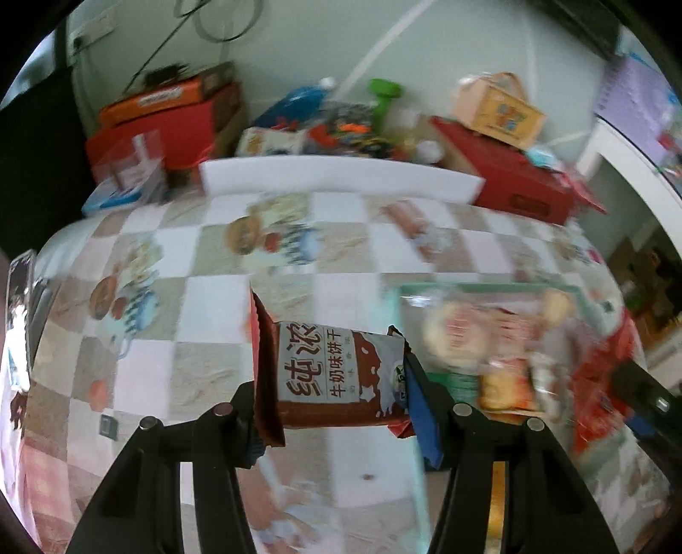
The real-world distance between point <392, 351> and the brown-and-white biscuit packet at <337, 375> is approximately 30 millimeters.
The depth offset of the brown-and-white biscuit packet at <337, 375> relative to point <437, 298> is -107 millimeters.
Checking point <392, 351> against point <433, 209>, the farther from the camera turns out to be point <433, 209>.
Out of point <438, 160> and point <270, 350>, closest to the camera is point <270, 350>.
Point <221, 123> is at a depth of 361 millimeters.
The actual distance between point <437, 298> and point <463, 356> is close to 57 millimeters.
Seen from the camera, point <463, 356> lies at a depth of 156 millimeters.
